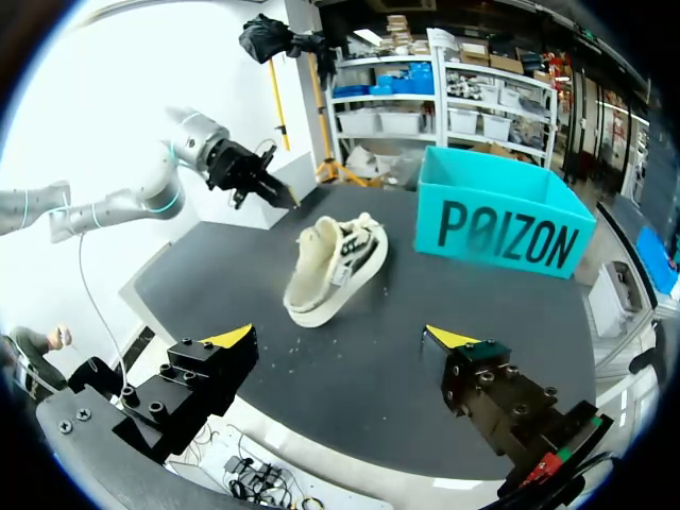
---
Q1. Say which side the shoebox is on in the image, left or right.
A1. right

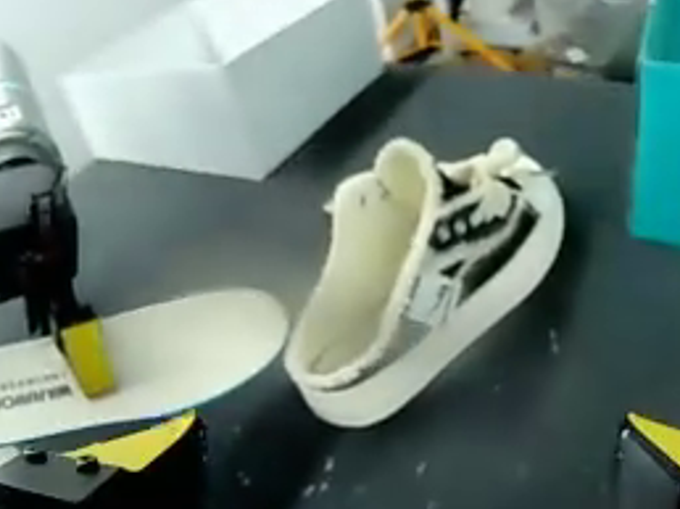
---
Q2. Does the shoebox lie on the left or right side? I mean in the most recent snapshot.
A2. left

